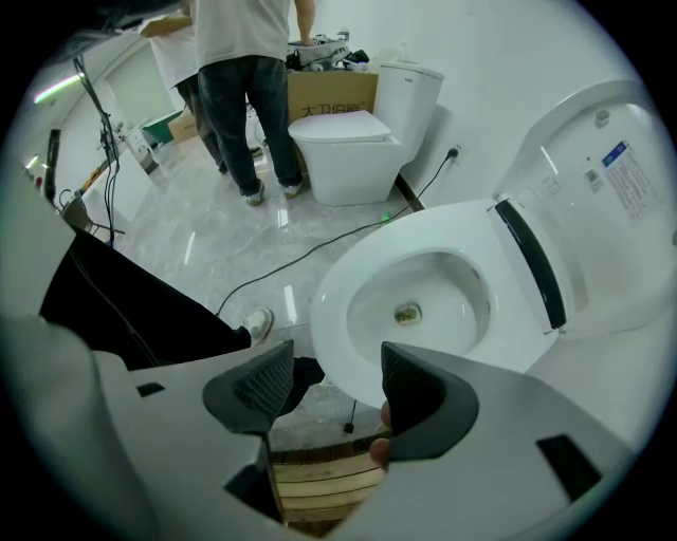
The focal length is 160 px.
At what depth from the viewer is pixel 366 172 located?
0.683 meters

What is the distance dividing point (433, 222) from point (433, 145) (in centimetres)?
64.3

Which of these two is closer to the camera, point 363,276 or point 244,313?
point 363,276

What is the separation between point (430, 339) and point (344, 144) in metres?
0.745

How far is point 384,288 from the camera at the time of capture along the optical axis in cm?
39.9

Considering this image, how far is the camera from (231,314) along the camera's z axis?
606 mm

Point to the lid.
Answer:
(603, 200)

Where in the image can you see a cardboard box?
[329,85]

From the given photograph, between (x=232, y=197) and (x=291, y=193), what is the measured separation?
0.442 m

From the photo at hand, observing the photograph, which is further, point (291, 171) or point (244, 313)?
point (291, 171)

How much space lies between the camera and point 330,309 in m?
0.259

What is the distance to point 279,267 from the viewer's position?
0.710m

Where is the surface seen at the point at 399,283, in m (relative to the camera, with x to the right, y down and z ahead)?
(0.163, 0.044, 0.417)

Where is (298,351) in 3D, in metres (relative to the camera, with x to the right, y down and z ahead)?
(-0.158, 0.326, 0.567)

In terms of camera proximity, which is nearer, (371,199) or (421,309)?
(421,309)

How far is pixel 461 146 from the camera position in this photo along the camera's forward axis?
0.448 metres

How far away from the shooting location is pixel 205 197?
0.907 meters

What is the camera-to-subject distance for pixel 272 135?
1.817ft

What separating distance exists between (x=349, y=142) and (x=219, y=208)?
892 mm

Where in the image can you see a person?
[250, 85]
